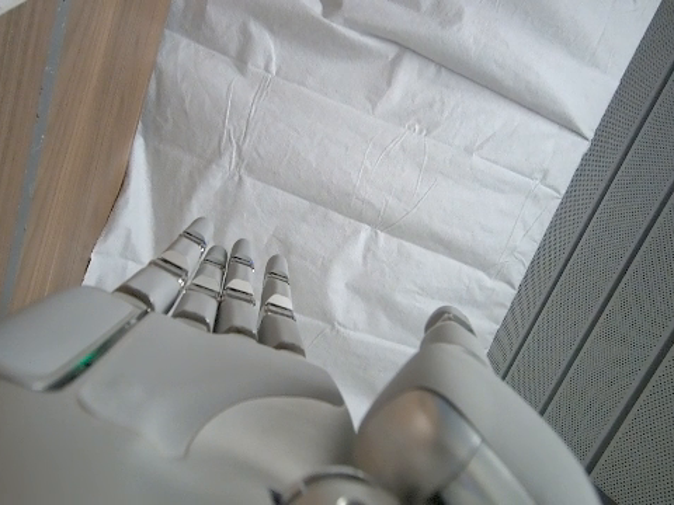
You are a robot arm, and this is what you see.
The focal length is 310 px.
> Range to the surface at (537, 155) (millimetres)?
Around 738 mm.
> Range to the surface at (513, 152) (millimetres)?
Around 723 mm.
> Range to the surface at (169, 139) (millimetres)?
Around 526 mm.
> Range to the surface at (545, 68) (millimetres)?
Around 687 mm.
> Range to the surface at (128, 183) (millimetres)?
Around 514 mm.
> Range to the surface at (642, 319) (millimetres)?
Around 1224 mm.
